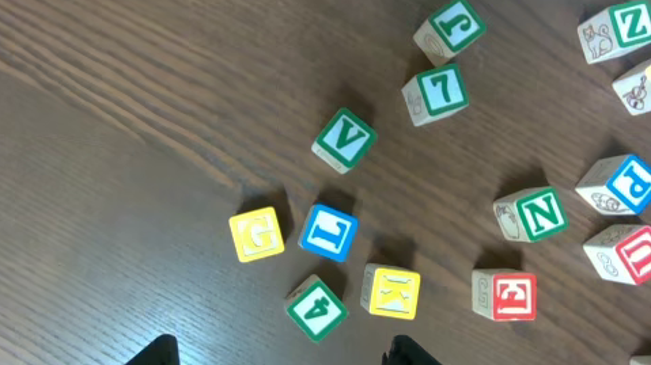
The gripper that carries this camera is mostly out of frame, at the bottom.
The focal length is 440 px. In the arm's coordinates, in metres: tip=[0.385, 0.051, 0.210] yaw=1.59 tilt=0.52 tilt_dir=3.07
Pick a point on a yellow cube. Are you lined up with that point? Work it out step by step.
Yellow cube: pixel (256, 232)
Going straight down, the gripper lands at: (261, 271)
Offset right in the picture ≈ -0.004 m
Offset up in the picture ≈ 0.027 m
Picture right, in the arm's axes = (cos(yaw), sin(yaw)) = (cos(1.59), sin(1.59)) = (-0.019, 1.000)
Picture up, in the arm's axes = (-sin(yaw), cos(yaw)) = (-1.000, -0.019)
Move = offset right × picture right + offset up × picture up = -0.004 × (-0.019, 1.000) + 0.027 × (-1.000, -0.019) = (-0.027, -0.005) m
Goal = tip + move = (0.385, 0.051) + (-0.027, -0.005) = (0.358, 0.046) m
Distance to move = √((-0.027)² + (-0.005)²) = 0.027 m
Lined up (within 0.02 m)? 0.027 ≥ 0.02, so no
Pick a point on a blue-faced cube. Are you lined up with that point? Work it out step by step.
Blue-faced cube: pixel (621, 185)
Going straight down, the gripper lands at: (261, 271)
Offset right in the picture ≈ 0.237 m
Offset up in the picture ≈ 0.060 m
Picture right, in the arm's axes = (cos(yaw), sin(yaw)) = (cos(1.59), sin(1.59)) = (-0.019, 1.000)
Picture up, in the arm's axes = (-sin(yaw), cos(yaw)) = (-1.000, -0.019)
Move = offset right × picture right + offset up × picture up = 0.237 × (-0.019, 1.000) + 0.060 × (-1.000, -0.019) = (-0.065, 0.236) m
Goal = tip + move = (0.385, 0.051) + (-0.065, 0.236) = (0.320, 0.287) m
Distance to move = √((-0.065)² + 0.236²) = 0.245 m
Lined up (within 0.02 m)? 0.245 ≥ 0.02, so no
